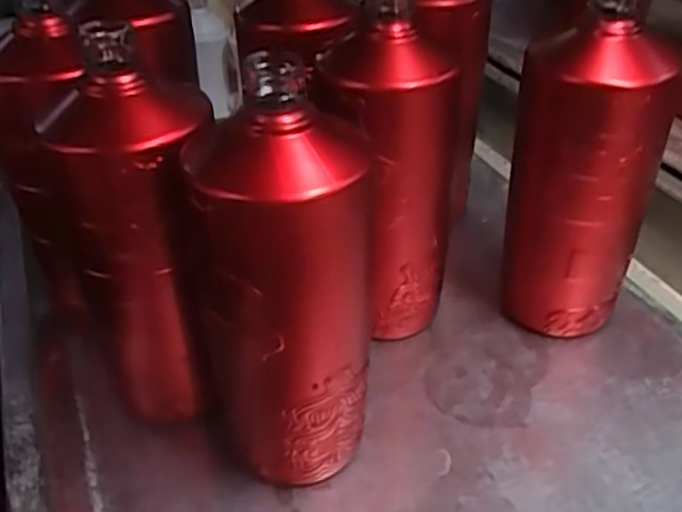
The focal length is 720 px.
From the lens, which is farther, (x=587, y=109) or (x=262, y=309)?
(x=587, y=109)

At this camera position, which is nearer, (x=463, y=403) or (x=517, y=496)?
(x=517, y=496)

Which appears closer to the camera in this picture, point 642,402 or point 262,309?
point 262,309

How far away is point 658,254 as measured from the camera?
22.08 inches

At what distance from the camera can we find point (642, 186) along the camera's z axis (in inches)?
15.91

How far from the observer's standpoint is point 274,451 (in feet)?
1.150

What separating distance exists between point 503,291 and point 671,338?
11.0 centimetres

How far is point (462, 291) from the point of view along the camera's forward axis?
1.655 feet

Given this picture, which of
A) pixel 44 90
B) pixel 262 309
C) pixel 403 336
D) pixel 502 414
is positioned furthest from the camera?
pixel 403 336

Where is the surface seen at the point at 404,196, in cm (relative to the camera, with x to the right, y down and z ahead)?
(3.5, -3.2, 39.0)

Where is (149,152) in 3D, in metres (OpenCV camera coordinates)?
(-0.080, -0.043, 0.300)

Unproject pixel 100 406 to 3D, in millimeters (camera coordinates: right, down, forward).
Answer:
(-143, 90, 427)

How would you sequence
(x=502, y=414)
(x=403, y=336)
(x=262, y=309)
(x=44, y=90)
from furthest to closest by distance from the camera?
(x=403, y=336) → (x=502, y=414) → (x=44, y=90) → (x=262, y=309)

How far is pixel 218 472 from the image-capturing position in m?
0.381

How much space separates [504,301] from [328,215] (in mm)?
238

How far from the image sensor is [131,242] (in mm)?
323

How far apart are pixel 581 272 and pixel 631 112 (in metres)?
0.104

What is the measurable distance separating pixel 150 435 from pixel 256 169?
0.204m

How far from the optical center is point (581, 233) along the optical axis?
414mm

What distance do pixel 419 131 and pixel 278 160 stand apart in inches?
5.30

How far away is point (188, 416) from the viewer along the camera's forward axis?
39.8 centimetres

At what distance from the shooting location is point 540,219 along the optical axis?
16.37 inches

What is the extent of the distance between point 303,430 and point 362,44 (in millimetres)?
200
